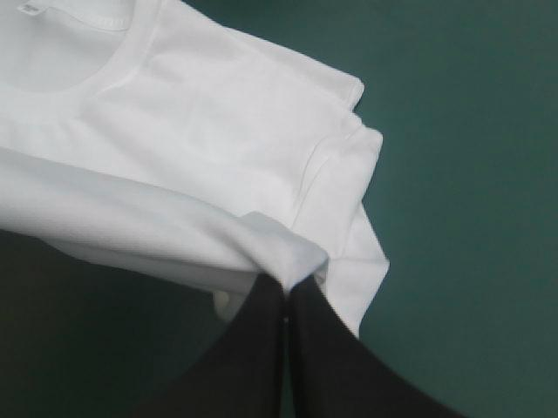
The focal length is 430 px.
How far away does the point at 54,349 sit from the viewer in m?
0.27

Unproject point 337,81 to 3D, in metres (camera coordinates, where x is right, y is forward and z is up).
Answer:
(0.042, 0.305, 0.076)

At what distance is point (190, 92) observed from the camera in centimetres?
29.0

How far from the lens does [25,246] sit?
28.8 cm

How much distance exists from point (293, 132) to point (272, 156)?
0.90 inches

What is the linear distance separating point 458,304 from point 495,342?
29 mm

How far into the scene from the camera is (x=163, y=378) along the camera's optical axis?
10.22 inches

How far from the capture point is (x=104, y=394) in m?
0.26

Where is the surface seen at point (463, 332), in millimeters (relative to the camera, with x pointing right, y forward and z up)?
(110, 258, -85)

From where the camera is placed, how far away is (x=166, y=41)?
30.1 centimetres

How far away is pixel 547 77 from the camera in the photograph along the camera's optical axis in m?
0.30

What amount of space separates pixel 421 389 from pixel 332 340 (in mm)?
204

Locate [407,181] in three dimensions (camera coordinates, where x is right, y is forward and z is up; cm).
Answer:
(8.7, 28.8, 0.5)

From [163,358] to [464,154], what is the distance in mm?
234

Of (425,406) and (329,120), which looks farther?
(329,120)

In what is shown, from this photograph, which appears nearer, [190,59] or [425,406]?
[425,406]

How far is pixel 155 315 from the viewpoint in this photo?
27.1 centimetres

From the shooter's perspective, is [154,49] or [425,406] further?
[154,49]

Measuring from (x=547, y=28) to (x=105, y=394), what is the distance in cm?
38.8

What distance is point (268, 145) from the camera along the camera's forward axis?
0.925ft

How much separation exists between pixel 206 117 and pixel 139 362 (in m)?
0.16
